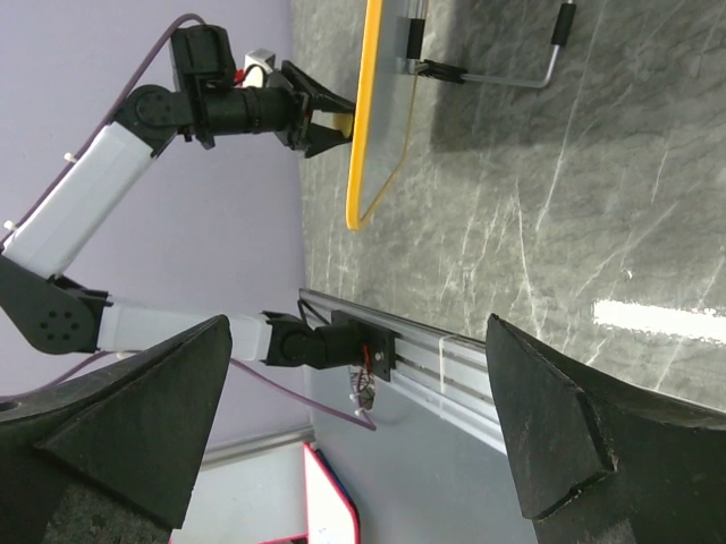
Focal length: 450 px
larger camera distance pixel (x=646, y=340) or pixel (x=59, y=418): Pixel (x=646, y=340)
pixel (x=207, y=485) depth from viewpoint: 85.7 centimeters
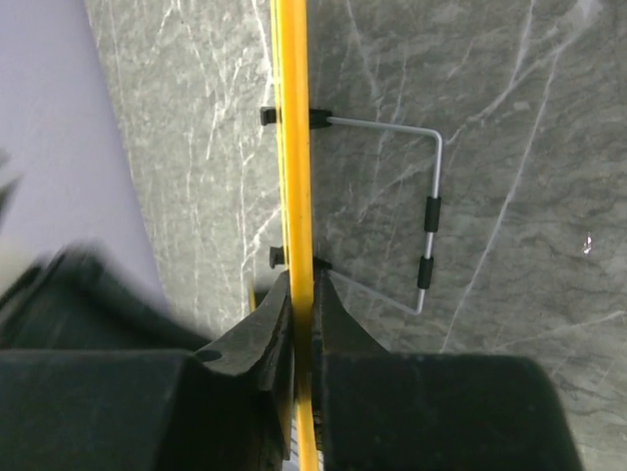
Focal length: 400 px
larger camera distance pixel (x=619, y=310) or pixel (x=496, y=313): Pixel (x=496, y=313)
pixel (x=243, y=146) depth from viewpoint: 45.2 centimeters
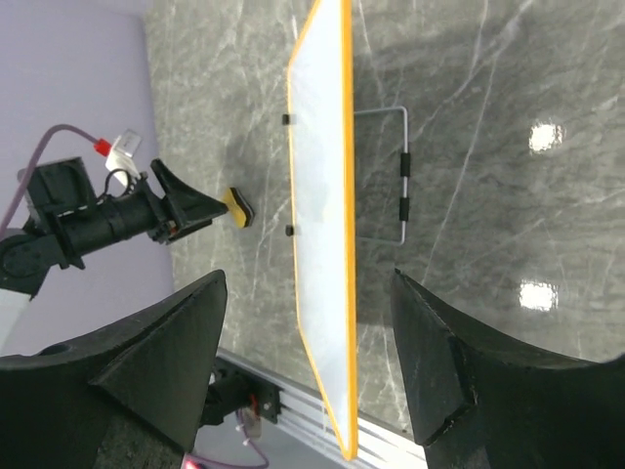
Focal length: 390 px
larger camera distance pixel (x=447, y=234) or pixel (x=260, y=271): Pixel (x=260, y=271)
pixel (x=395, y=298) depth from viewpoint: 14.1 centimeters
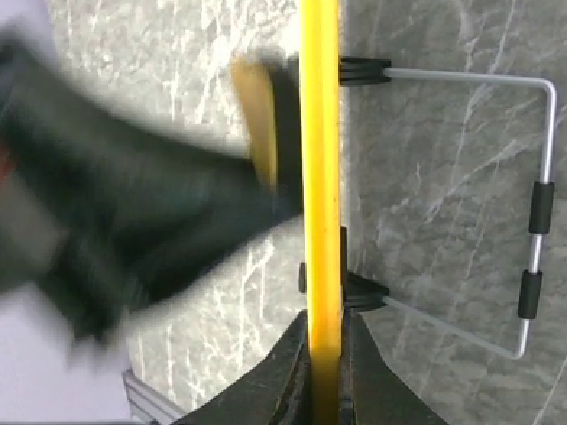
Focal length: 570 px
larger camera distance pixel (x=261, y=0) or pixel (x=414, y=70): Pixel (x=261, y=0)
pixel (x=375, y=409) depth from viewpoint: 8.1 centimeters
